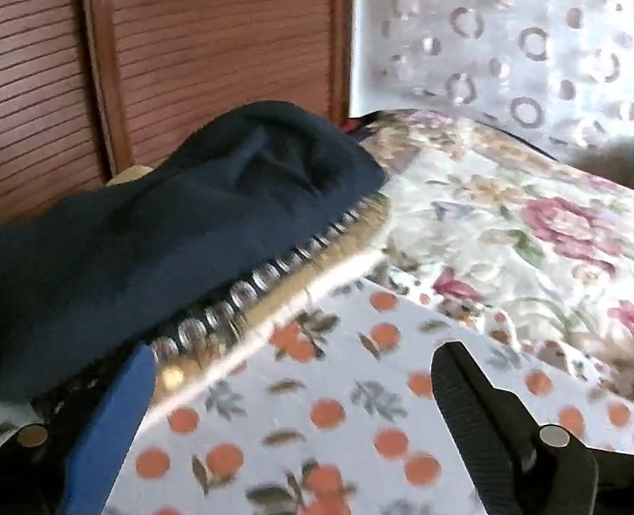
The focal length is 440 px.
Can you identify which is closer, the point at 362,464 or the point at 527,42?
the point at 362,464

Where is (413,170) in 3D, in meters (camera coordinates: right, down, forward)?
(0.215, -0.190, 0.968)

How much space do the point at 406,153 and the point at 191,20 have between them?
57.2 cm

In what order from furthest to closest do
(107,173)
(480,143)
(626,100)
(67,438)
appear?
1. (626,100)
2. (480,143)
3. (107,173)
4. (67,438)

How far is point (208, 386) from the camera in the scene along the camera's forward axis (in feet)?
0.938

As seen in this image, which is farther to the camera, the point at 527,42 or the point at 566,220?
the point at 527,42

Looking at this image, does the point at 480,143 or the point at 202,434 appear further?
the point at 480,143

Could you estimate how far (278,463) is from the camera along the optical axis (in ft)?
0.818

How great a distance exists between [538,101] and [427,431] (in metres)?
1.733

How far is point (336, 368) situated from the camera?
12.21 inches

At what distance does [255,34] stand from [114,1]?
34.7cm

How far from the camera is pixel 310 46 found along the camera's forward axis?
1007 mm

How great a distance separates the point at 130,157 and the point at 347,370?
603mm

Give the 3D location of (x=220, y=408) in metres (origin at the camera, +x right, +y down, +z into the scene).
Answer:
(-0.062, 0.100, 0.280)

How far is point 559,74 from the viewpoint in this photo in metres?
1.489

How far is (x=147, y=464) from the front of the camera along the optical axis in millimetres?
241

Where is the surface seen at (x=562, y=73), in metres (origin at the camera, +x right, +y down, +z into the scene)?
(0.979, -0.709, 1.481)

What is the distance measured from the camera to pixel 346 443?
10.28 inches

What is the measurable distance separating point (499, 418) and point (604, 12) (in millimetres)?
1830

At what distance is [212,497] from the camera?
0.750 ft

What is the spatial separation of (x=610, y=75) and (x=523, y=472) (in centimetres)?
184.8

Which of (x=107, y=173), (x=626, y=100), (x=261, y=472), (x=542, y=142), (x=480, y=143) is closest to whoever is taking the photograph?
(x=261, y=472)

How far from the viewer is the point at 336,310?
1.170ft
